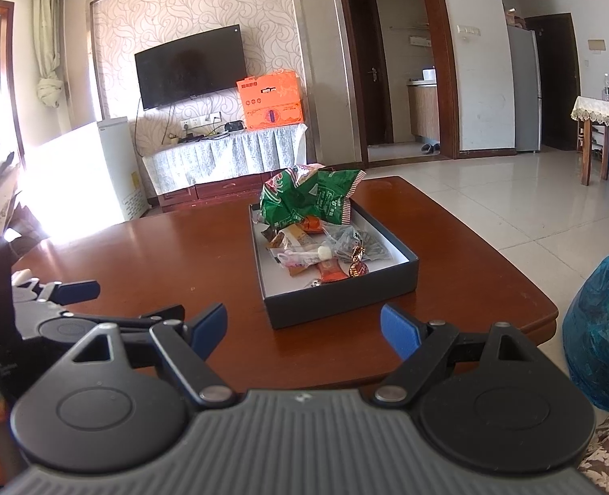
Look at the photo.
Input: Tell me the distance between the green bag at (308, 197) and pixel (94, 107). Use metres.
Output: 2.653 m
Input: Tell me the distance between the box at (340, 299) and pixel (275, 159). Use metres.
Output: 1.842 m
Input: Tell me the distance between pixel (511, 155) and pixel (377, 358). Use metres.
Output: 3.336 m
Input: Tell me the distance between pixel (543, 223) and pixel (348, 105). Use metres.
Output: 1.721 m
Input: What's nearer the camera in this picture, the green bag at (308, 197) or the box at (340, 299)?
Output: the box
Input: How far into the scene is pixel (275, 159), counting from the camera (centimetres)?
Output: 199.6 cm
